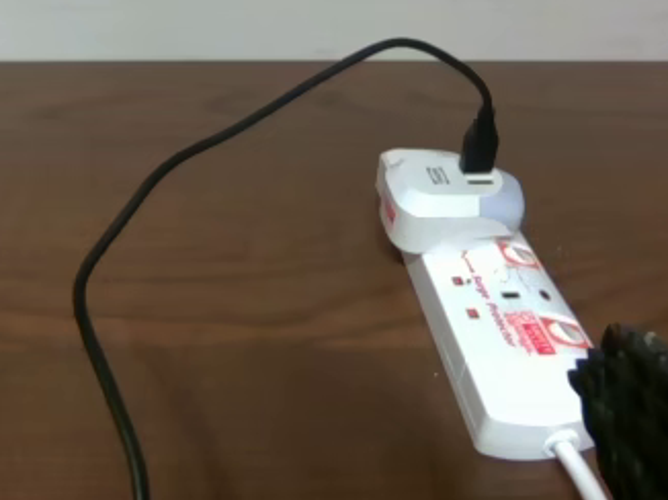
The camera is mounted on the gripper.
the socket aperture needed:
6.6 cm
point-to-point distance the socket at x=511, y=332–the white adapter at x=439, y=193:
7.5 cm
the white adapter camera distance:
33.7 cm
